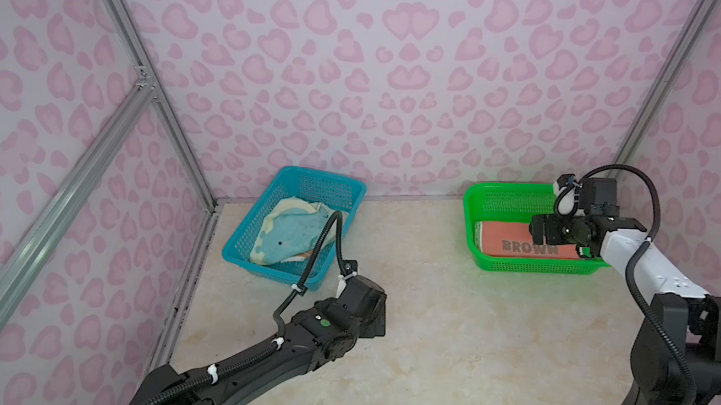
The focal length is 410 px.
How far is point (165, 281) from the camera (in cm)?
106.3
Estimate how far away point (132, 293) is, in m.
0.92
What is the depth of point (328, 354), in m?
0.60
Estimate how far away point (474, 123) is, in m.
1.08
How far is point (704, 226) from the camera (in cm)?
88.9
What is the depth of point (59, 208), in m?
0.68
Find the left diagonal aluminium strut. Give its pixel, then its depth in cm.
(11, 283), 58.1 cm
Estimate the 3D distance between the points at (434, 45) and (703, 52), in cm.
56.7
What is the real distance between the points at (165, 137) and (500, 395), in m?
1.01
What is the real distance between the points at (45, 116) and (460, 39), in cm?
80.6
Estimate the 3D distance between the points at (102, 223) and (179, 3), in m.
0.48
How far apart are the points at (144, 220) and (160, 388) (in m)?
0.65
